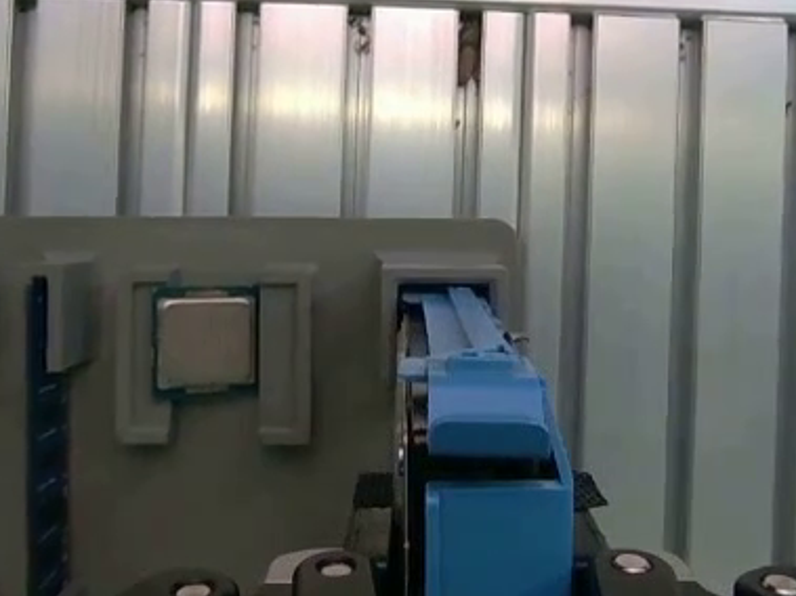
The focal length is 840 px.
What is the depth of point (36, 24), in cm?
30.2
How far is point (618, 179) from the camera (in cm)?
30.2
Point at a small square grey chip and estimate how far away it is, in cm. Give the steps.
Position in the image: (204, 341)
Opposite edges: (205, 290), (205, 391)
Span in pixels = 391 - 290 = 101 px
Actual span ~ 3.4 cm
Depth = focal length * actual span / span in pixels = 840 * 3.4 / 101 = 28.3 cm
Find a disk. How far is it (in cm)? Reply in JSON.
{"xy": [473, 412], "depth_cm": 12.5}
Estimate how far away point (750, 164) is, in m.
0.303
